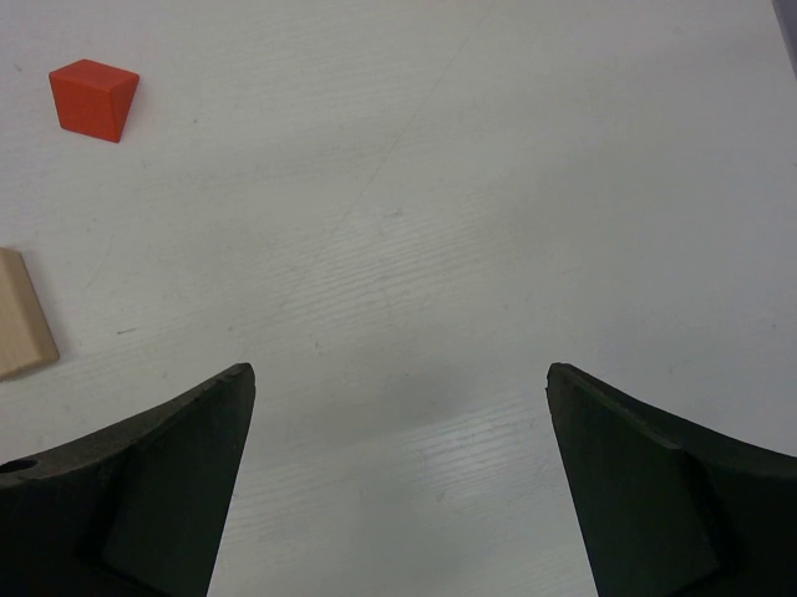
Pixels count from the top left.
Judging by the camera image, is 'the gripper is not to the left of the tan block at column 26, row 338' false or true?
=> true
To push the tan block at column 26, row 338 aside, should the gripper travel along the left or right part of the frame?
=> left
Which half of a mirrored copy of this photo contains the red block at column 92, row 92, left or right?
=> right
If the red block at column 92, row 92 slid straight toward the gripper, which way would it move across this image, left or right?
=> right
